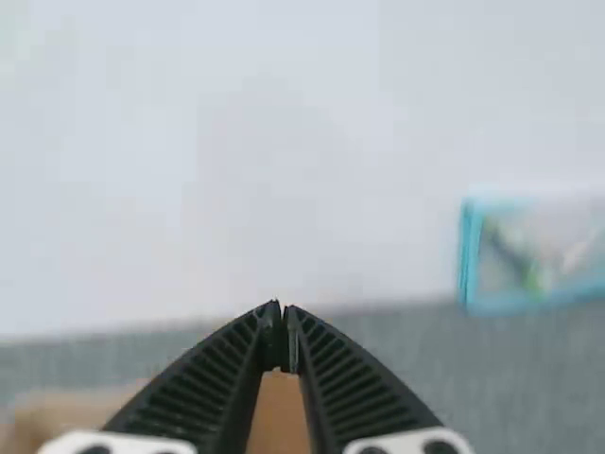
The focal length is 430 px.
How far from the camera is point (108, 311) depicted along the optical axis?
1.552 ft

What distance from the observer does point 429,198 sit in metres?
0.46

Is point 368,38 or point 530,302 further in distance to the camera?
point 530,302

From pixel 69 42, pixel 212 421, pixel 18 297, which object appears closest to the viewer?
pixel 212 421

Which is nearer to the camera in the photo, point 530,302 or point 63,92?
point 63,92

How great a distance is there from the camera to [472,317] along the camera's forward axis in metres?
0.47

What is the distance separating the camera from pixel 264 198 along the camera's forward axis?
43.6 cm

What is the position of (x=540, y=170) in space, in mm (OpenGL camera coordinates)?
(253, 54, -452)

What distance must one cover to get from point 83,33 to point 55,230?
19.0 cm

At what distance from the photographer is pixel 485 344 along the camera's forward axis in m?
0.43

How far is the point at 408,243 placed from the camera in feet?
1.57

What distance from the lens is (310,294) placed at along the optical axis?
49.2 centimetres

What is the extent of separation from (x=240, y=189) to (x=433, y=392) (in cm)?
26.0

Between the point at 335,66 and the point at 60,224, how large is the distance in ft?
1.00

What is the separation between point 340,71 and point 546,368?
0.34m

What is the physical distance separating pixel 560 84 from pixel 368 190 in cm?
20.5

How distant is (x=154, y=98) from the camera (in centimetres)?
38.4

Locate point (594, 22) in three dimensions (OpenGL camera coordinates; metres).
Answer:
(0.267, 0.181, -0.385)

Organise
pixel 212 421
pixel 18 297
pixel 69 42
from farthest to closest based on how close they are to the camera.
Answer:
1. pixel 18 297
2. pixel 69 42
3. pixel 212 421

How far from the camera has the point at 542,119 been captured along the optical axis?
1.398ft

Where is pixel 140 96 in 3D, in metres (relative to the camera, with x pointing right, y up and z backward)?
(-0.141, 0.112, -0.382)

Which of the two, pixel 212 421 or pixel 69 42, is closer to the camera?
pixel 212 421

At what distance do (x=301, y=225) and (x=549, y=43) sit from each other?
0.942 feet
